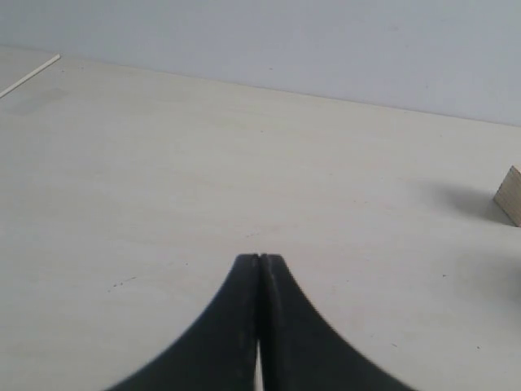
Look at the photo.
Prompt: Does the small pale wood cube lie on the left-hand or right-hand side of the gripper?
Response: Looks like right.

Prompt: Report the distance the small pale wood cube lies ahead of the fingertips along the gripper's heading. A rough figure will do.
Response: Approximately 33 cm.

